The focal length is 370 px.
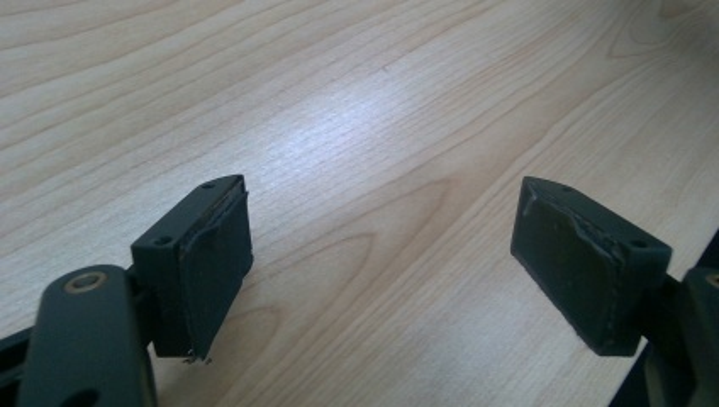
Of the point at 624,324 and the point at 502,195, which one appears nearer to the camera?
the point at 624,324

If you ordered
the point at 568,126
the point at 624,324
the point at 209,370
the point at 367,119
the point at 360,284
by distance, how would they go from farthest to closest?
1. the point at 568,126
2. the point at 367,119
3. the point at 360,284
4. the point at 209,370
5. the point at 624,324

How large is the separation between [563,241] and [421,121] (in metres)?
0.083

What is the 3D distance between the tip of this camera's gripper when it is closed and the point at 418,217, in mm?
36

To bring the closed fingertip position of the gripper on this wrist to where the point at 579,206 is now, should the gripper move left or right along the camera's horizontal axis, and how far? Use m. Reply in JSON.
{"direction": "right", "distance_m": 0.046}

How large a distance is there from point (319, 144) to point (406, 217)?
42mm

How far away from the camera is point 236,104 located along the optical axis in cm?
13.2

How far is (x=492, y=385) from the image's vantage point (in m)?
0.125

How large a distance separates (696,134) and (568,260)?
19.1 centimetres

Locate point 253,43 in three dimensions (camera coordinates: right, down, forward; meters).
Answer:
(-0.041, -0.062, 0.142)

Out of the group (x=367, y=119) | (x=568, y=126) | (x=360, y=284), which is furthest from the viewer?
(x=568, y=126)

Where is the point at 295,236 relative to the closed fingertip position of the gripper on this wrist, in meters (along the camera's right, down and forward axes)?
(-0.026, 0.016, 0.015)

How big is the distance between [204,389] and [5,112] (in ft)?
0.332

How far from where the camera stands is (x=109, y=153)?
0.114 metres

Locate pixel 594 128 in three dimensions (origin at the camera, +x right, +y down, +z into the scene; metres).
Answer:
(0.117, -0.038, 0.182)

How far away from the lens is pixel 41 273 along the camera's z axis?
0.099 metres

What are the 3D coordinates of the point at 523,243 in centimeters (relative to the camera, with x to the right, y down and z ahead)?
(4.6, 1.1, 10.2)

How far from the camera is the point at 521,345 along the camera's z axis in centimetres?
13.3

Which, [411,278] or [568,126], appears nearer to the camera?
[411,278]

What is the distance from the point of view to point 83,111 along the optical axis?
0.380 ft

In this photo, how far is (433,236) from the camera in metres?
0.137

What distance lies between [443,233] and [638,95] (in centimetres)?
15.3

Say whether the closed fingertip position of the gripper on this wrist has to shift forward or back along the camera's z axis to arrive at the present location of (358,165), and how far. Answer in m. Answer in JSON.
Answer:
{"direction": "forward", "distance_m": 0.030}

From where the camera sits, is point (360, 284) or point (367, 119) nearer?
point (360, 284)

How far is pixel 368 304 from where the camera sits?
0.122 metres

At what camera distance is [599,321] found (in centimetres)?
7.5

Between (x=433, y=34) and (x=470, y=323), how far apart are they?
0.419 feet
